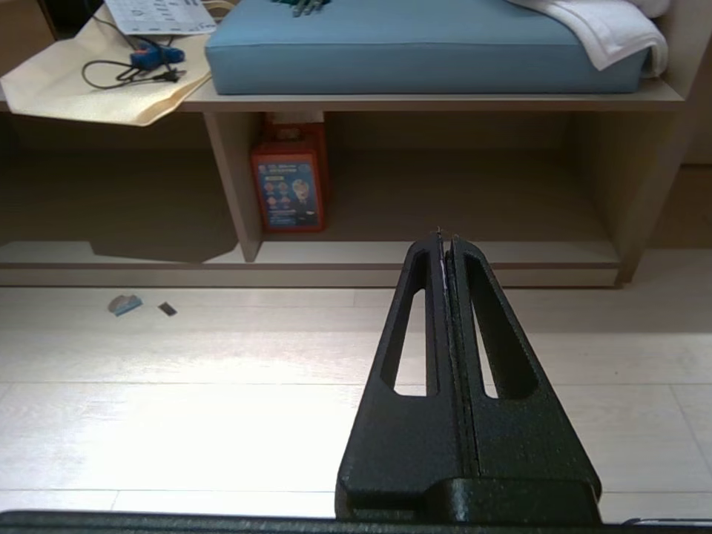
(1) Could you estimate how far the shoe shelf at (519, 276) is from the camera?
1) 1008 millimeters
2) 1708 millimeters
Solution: 1
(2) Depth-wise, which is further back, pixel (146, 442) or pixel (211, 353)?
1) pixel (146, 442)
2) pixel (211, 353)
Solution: 2
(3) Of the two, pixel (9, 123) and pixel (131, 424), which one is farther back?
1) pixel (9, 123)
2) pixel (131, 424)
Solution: 1
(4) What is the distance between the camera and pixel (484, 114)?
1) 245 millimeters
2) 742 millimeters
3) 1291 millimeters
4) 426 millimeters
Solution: 3
